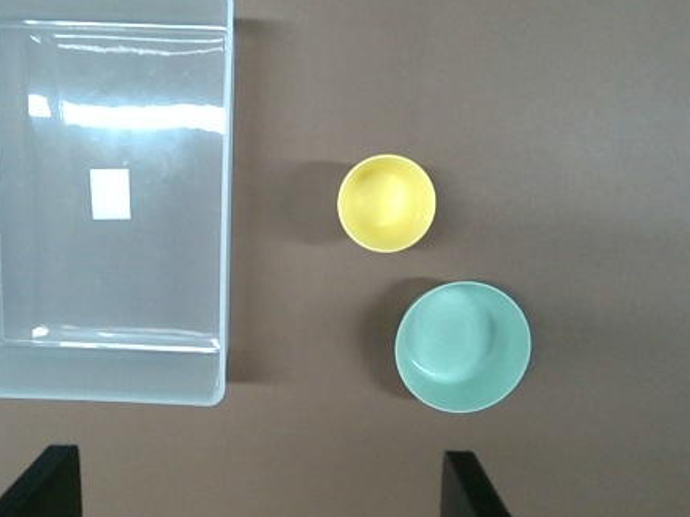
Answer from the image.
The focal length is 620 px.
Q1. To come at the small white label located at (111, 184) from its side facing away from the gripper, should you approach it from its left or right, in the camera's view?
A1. left

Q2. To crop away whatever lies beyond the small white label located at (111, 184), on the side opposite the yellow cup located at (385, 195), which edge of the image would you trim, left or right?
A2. left

